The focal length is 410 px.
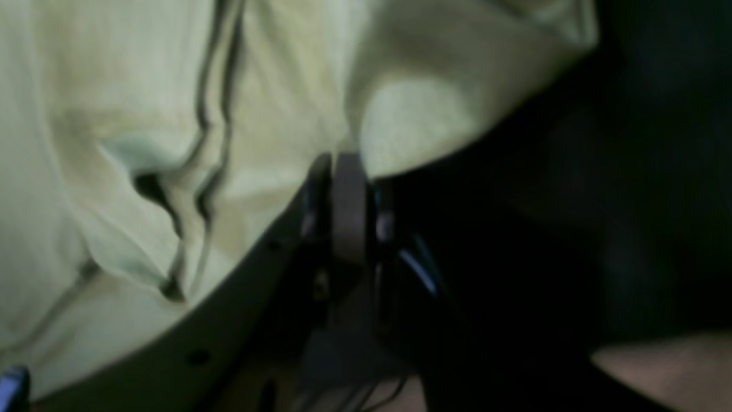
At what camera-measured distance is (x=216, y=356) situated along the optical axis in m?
0.056

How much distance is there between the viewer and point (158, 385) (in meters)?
0.051

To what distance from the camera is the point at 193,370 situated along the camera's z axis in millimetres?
54

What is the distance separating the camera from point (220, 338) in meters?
0.060

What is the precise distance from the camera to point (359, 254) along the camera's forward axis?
9.3cm

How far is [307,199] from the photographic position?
96 millimetres

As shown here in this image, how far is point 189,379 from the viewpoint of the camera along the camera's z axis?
0.170 ft
